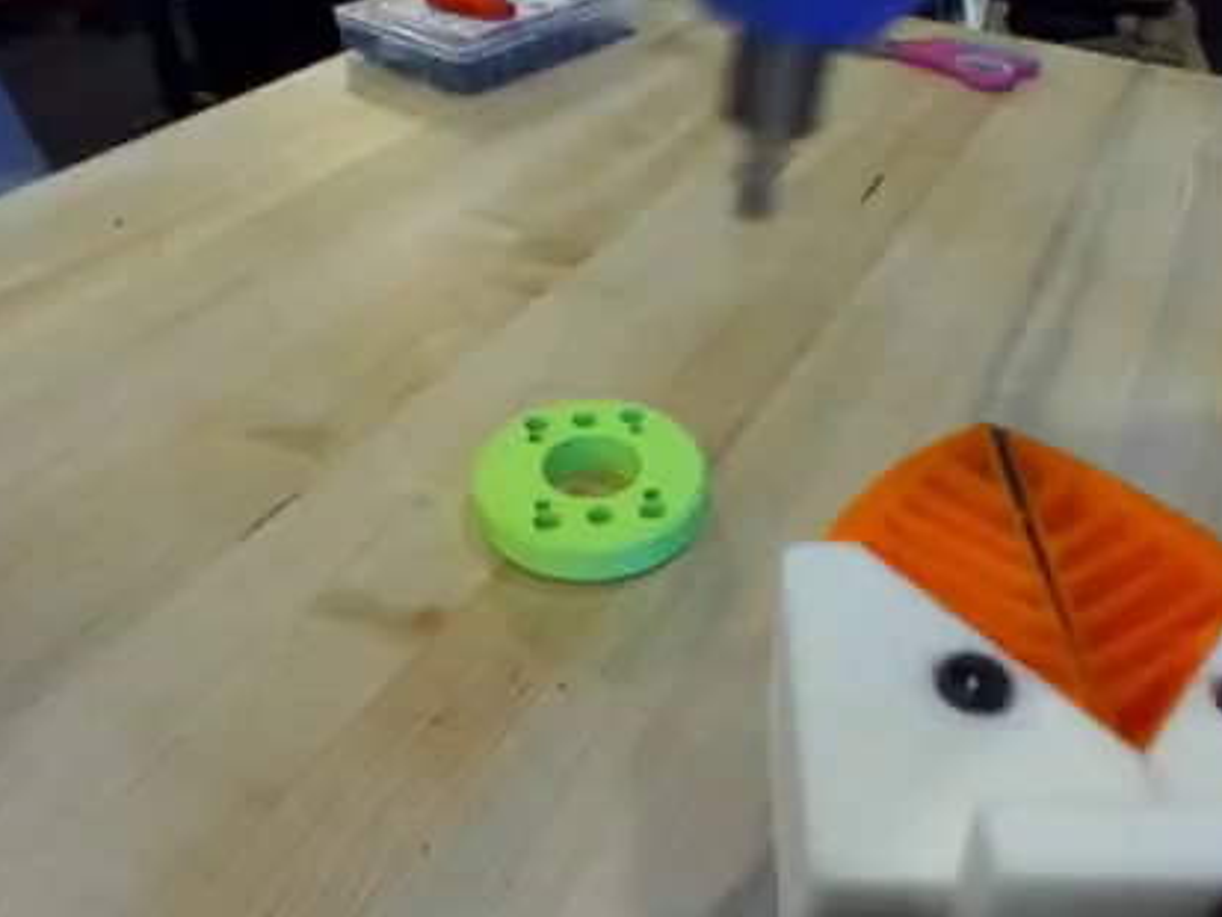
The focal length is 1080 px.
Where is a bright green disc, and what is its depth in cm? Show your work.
Location: (587, 474)
Edges: (474, 491), (705, 491)
Size in the image = 705 - 474 = 231 px
Physical size: about 8.7 cm
Depth = focal length * physical size / size in the image = 1080 * 8.7 / 231 = 40.7 cm
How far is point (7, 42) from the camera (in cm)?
310.5
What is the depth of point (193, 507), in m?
0.415
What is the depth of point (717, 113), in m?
0.752
